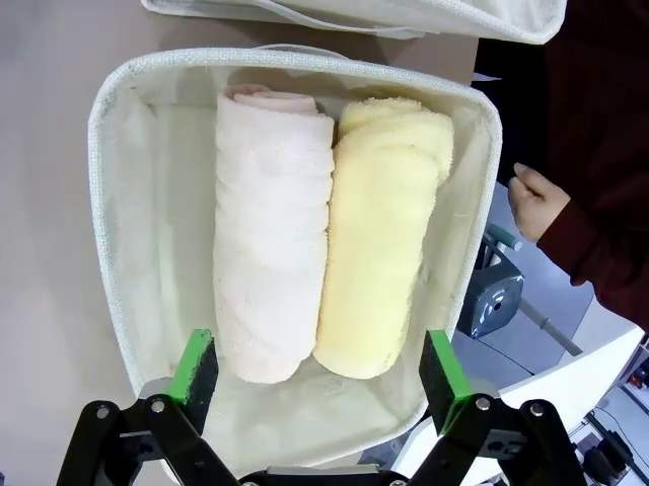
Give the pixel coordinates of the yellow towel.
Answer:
(380,244)

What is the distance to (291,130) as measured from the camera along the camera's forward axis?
18.7cm

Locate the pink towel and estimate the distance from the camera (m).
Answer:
(269,244), 0.217 m

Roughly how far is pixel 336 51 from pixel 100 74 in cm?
17.4

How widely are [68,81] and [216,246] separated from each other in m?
0.163

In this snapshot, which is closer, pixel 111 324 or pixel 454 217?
pixel 454 217

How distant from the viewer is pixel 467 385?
0.103 metres

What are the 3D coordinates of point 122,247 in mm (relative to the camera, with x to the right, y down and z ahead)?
(-100, -1, 163)

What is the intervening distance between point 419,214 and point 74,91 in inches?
9.88

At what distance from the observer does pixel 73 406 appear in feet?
1.001

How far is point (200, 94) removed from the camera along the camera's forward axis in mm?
207

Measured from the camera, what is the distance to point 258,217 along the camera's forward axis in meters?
0.209

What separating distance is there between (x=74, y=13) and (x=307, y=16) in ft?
0.547

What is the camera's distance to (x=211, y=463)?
0.071 meters

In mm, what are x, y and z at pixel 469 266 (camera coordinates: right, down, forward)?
(97, 12, 236)

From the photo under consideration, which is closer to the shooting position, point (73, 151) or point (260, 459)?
point (73, 151)

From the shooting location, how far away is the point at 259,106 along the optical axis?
18.5cm

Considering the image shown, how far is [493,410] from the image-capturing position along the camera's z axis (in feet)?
0.301
